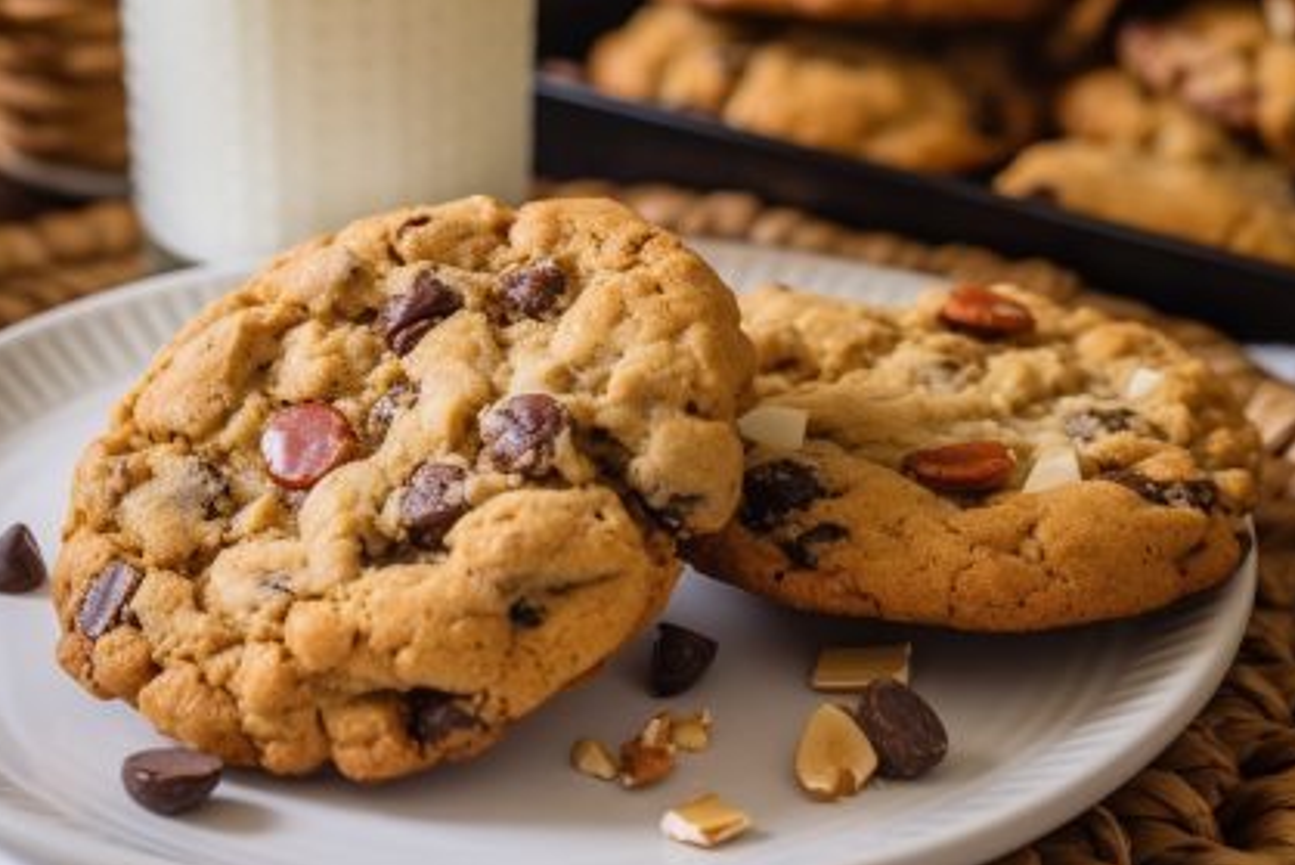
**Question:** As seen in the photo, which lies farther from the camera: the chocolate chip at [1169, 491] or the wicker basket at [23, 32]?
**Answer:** the wicker basket

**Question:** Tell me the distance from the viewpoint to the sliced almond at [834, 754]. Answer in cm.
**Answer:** 32.6 cm

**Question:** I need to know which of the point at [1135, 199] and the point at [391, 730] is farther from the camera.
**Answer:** the point at [1135, 199]

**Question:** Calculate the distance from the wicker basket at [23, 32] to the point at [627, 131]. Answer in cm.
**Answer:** 12.0 cm

